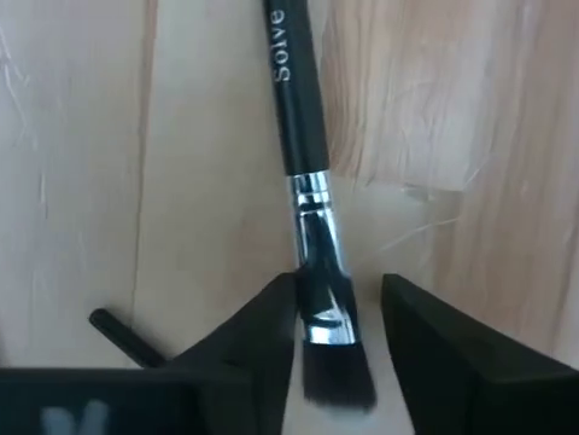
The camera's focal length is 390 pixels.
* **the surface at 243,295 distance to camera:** 0.108 metres
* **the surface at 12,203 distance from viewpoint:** 0.106 metres
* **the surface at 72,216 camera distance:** 0.106 metres
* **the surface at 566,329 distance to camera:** 0.109 metres
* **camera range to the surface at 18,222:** 0.106 metres
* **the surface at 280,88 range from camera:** 0.098 metres
